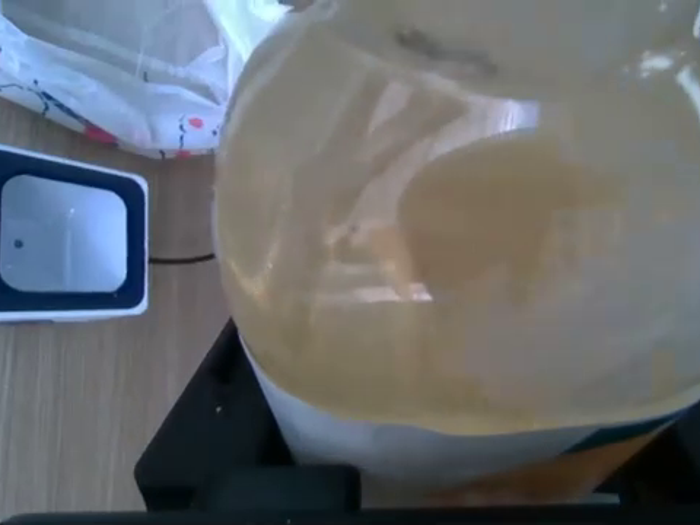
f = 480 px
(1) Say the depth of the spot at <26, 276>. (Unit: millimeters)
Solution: 271 mm.
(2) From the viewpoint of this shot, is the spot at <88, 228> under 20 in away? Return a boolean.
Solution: True
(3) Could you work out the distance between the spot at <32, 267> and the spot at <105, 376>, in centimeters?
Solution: 12.4 cm.
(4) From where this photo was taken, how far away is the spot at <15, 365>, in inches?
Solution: 12.5 in.
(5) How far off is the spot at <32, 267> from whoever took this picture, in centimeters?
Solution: 27.5 cm.
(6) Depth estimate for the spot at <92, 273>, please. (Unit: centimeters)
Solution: 30.0 cm.
